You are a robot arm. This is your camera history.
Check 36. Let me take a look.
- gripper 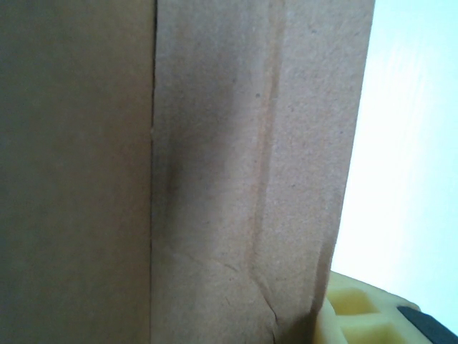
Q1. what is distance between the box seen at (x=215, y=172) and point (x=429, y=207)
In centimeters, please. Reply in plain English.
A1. ~15.6 centimeters

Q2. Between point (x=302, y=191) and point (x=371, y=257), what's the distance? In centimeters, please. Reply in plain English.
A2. ~12.6 centimeters

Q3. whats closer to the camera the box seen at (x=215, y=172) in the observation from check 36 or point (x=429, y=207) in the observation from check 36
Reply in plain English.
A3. The box seen at (x=215, y=172) in the observation from check 36 is the nearer one.

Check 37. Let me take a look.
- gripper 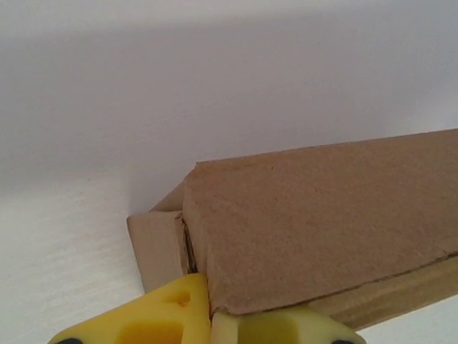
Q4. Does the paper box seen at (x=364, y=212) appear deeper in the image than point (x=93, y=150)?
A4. No

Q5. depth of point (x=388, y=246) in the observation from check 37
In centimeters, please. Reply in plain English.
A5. It's 9.7 centimeters away.

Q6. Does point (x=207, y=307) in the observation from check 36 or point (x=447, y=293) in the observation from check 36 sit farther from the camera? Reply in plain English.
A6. Point (x=447, y=293) in the observation from check 36 is further.

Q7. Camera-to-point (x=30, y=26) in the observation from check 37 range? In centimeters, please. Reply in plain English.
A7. 17.1 centimeters from the camera.

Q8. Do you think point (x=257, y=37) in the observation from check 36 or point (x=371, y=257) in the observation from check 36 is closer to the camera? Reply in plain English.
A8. It looks like point (x=257, y=37) in the observation from check 36 is nearer.

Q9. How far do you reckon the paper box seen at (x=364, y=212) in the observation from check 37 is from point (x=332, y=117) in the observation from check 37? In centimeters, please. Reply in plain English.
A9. About 13.1 centimeters.

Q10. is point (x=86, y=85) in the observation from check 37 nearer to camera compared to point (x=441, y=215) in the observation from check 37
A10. No

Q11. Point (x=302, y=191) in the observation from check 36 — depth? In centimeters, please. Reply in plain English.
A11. 6.4 centimeters, roughly.

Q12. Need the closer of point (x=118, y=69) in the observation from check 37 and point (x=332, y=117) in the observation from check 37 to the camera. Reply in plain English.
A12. Point (x=118, y=69) in the observation from check 37 is the nearer one.

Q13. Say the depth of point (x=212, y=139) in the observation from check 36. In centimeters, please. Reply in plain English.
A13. About 6.0 centimeters from the camera.

